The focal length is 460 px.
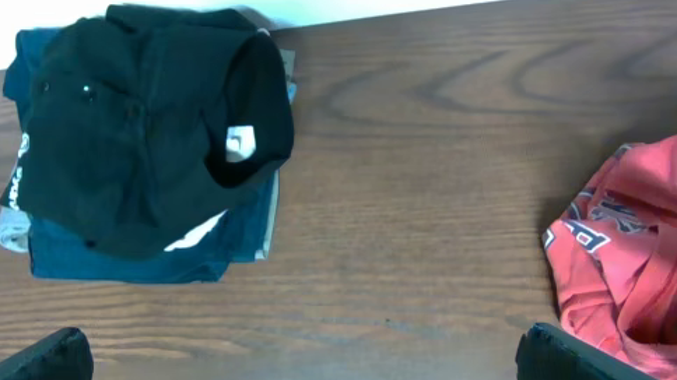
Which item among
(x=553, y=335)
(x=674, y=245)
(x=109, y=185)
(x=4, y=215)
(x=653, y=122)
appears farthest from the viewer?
(x=653, y=122)

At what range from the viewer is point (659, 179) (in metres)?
0.41

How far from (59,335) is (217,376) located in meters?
0.39

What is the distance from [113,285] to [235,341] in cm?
14.4

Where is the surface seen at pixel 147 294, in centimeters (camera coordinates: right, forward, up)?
(-19.8, 45.6, -10.8)

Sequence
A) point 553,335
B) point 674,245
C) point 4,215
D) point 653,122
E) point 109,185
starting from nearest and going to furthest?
point 553,335 → point 109,185 → point 674,245 → point 4,215 → point 653,122

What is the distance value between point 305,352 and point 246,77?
0.859 feet

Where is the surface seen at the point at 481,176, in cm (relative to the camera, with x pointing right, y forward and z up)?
(14.5, 47.6, 1.4)

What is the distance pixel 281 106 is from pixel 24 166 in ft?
0.73

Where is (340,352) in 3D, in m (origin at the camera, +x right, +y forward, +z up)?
(0.001, 0.434, -0.155)

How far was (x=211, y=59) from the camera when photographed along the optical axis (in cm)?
36.4

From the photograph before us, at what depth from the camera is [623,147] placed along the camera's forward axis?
46.8 cm

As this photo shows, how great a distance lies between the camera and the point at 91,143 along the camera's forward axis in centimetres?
36.3

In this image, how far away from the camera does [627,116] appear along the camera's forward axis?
1.599 ft

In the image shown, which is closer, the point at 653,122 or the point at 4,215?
the point at 4,215

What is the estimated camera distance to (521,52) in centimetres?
51.2

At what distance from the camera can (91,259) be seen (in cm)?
40.2

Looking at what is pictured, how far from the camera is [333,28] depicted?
0.53 metres

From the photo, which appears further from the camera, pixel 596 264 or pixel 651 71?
pixel 651 71

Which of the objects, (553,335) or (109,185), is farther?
(109,185)

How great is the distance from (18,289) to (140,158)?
24.3 centimetres

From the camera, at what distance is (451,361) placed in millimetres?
429

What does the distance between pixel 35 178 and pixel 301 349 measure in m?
0.28
